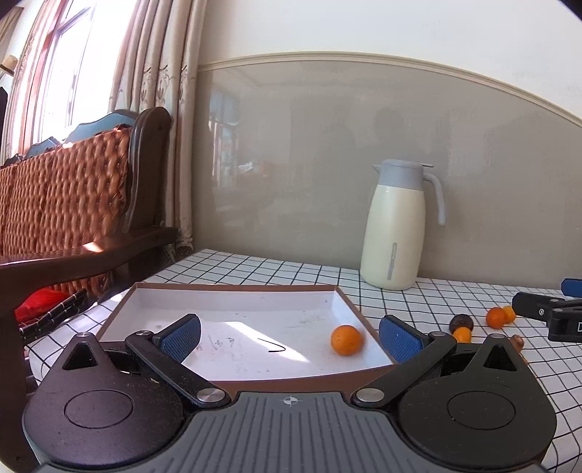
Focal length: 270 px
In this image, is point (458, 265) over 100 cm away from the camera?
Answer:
No
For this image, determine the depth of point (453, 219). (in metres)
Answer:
0.608 m
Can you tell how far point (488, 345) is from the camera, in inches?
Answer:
2.9 in
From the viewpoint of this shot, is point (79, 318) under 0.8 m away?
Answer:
Yes
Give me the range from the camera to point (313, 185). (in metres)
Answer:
0.676 m
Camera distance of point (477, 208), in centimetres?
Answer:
58.4 cm
